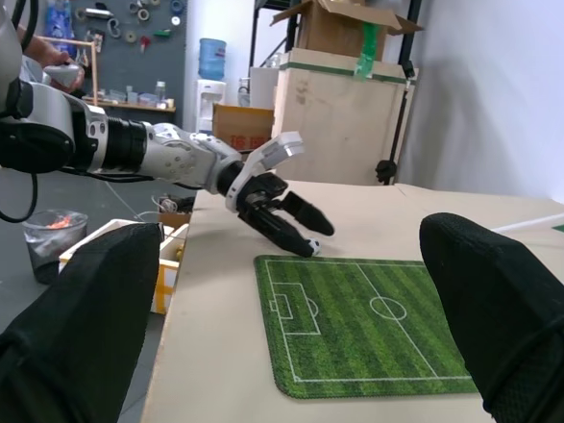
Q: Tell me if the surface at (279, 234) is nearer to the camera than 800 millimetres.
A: yes
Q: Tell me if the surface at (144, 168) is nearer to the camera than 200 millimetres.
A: no
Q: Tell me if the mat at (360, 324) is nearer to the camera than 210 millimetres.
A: no
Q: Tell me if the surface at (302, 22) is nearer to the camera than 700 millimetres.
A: no
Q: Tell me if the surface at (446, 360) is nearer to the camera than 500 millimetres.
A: yes
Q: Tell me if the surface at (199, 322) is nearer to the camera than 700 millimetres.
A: yes
